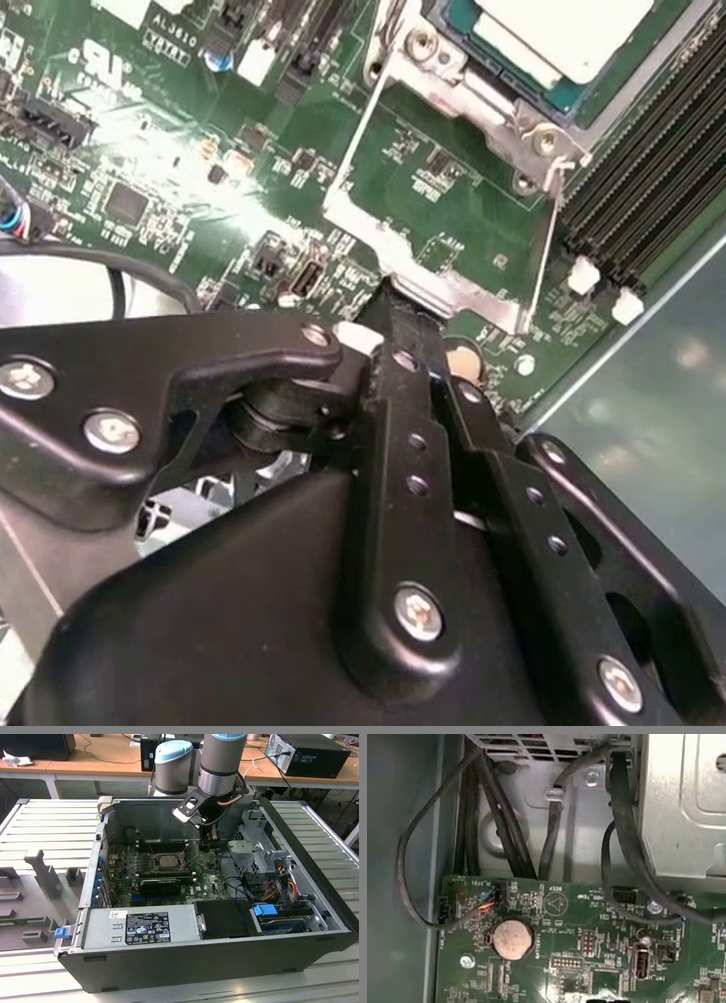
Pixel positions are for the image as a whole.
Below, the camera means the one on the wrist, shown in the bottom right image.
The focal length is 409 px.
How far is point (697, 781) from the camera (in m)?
0.12
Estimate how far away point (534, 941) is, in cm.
20.9
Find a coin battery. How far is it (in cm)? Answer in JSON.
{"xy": [512, 938], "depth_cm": 20.4}
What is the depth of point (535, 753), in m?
0.20
